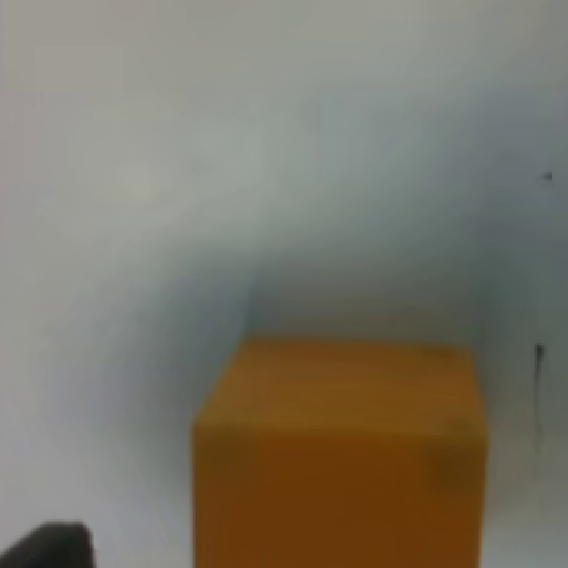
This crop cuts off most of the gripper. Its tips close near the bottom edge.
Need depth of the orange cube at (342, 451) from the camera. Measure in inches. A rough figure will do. Around 4 in.
